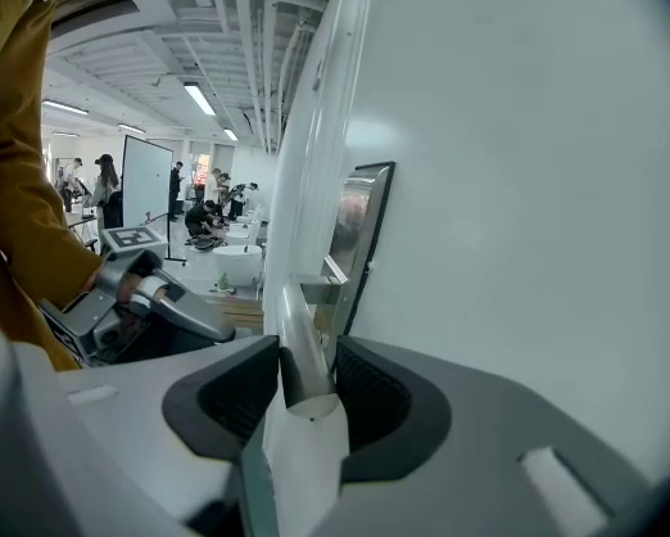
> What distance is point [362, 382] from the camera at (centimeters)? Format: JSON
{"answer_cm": 8.4}
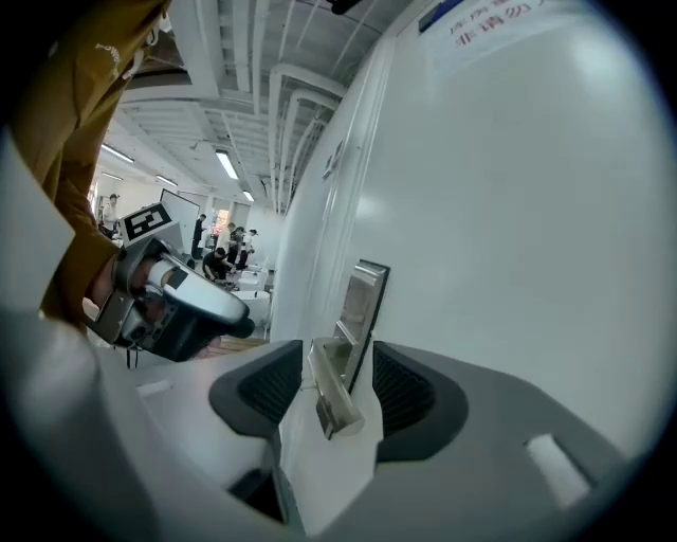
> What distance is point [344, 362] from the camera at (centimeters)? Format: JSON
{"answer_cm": 19.8}
